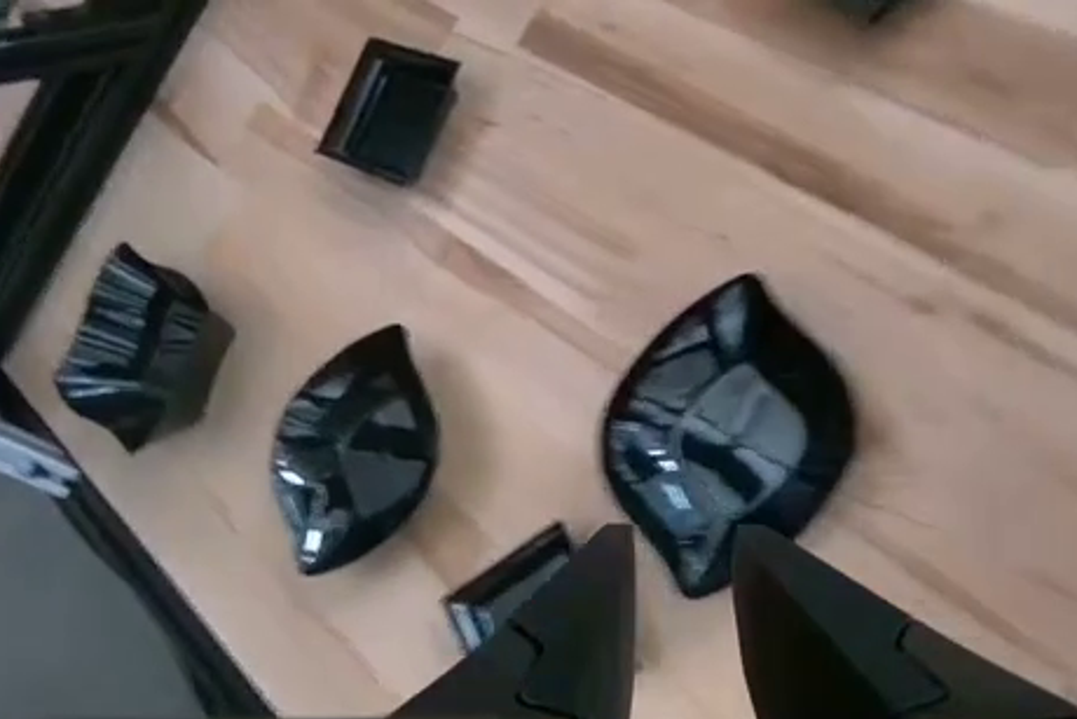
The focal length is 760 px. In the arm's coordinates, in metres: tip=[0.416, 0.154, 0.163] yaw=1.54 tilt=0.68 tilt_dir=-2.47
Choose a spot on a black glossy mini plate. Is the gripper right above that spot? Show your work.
Black glossy mini plate: pixel (490, 598)
Where the gripper would land: (882, 538)
Gap right in the image ≈ -0.144 m
Gap up in the image ≈ -0.024 m
Image right, in the arm's axes = (cos(yaw), sin(yaw)) = (cos(1.54), sin(1.54)) = (0.031, 1.000)
Image up, in the arm's axes = (-sin(yaw), cos(yaw)) = (-1.000, 0.031)
Move = gap right * image right + gap up * image up = -0.144 * (0.031, 1.000) + (-0.024) * (-1.000, 0.031) = (0.020, -0.145) m
Target = tip + move = (0.416, 0.154) + (0.020, -0.145) = (0.436, 0.009) m
Length of the move = sqrt(0.020^2 + (-0.145)^2) = 0.146 m
Lined up (within 0.02 m)? 0.146 >= 0.02, so no
